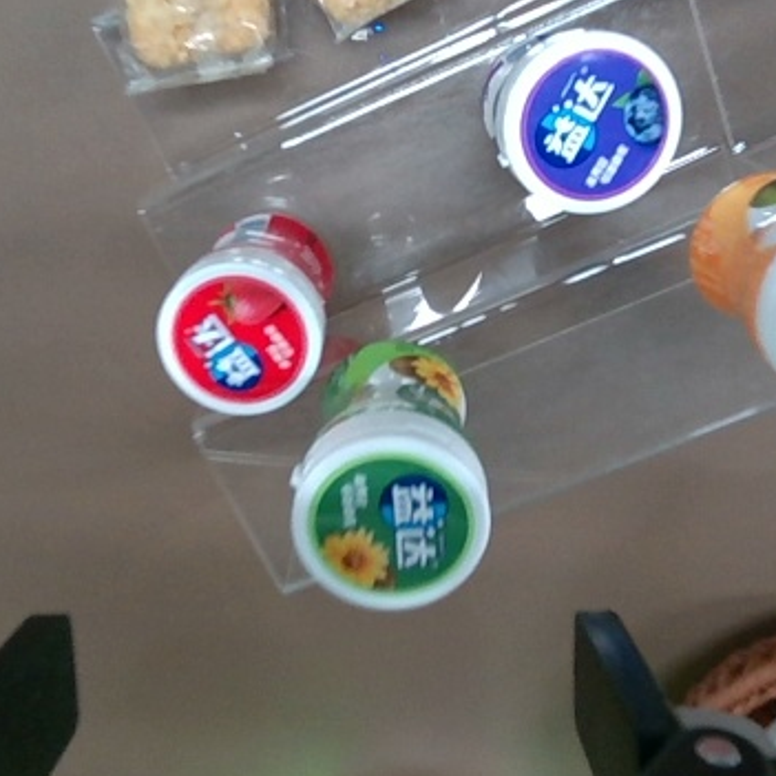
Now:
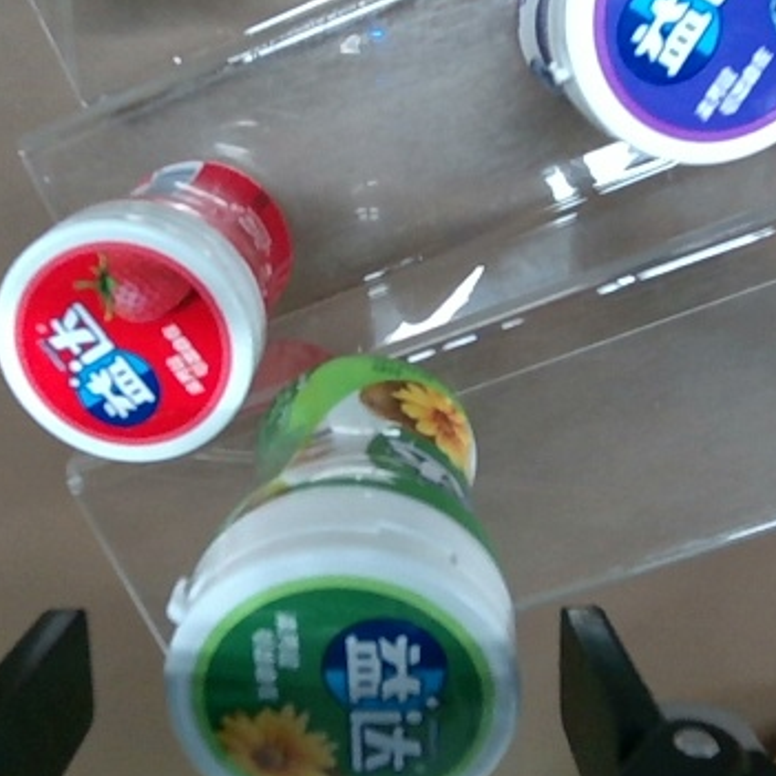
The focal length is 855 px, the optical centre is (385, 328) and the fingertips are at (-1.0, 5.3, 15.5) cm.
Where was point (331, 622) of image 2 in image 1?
[383, 478]
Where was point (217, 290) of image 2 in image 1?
[299, 302]
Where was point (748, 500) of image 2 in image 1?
[647, 429]
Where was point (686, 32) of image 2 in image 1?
[576, 137]
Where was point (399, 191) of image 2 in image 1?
[405, 228]
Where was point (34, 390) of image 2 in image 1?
[182, 371]
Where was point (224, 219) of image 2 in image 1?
[291, 255]
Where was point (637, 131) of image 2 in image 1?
[551, 196]
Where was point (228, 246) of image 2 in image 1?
[301, 274]
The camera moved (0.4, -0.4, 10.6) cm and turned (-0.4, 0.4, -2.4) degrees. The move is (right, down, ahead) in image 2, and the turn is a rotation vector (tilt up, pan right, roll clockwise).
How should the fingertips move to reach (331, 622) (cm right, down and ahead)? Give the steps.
Same point in image 1: (383, 478)
Lens distortion: small
Without the rotation = (383, 478) rotated by (0.4, -0.4, 2.4) degrees = (371, 472)
Parallax in y = 472 - 622 = -150 px
Pixels from centre = 472 - 328 = 144 px
Depth = (focal length × move down - pixels from centre × move ahead) / parallax = (855 × (-0.4) - 144 × 10.6) / (-150) = (-342 - 1526.4) / (-150) = -1868.4 / (-150) = 12.5 cm
Right of the camera = (x - centre x) × depth / focal length = (331 - 385) × 12.5 / 855 = -0.8 cm
Down from the camera = (y - centre y) × depth / focal length = (622 - 328) × 12.5 / 855 = 4.3 cm
Offset = (right, down, depth) - fingertips = (-0.8, 4.3, 12.5) - (-1.0, 5.3, 15.5) = (0.2, -1.0, -3.0) cm
Between the fingers? maybe
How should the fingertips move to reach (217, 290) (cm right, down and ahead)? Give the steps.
Same point in image 1: (299, 302)
Lens distortion: small
Without the rotation = (299, 302) rotated by (0.4, -0.4, 2.4) degrees = (294, 292)
Parallax in x = 294 - 217 = 77 px
Pixels from centre = 294 - 385 = -91 px
Depth = (focal length × move right - pixels from centre × move ahead) / parallax = (855 × 0.4 - (-91) × 10.6) / 77 = (342 - (-964.6)) / 77 = 1306.6 / 77 = 17.0 cm
Right of the camera = (x - centre x) × depth / focal length = (217 - 385) × 17.0 / 855 = -3.3 cm
Down from the camera = (y - centre y) × depth / focal length = (290 - 328) × 17.0 / 855 = -0.8 cm
Offset = (right, down, depth) - fingertips = (-3.3, -0.8, 17.0) - (-1.0, 5.3, 15.5) = (-2.3, -6.1, 1.5) cm
Between the fingers? no
